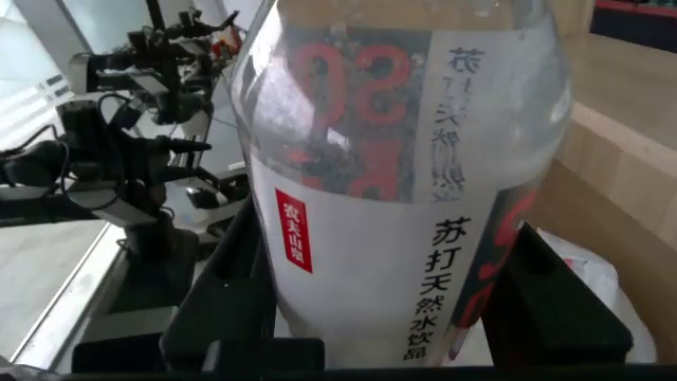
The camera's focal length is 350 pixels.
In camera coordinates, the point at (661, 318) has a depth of 45.1 cm.
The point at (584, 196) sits 65.0 cm from the camera.
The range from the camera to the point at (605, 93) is 42.1 cm.
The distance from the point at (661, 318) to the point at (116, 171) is 83.3 cm.
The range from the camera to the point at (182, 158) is 72.8 cm.
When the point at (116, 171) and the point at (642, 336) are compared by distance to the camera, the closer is the point at (642, 336).
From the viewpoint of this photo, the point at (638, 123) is 35.1 cm away.
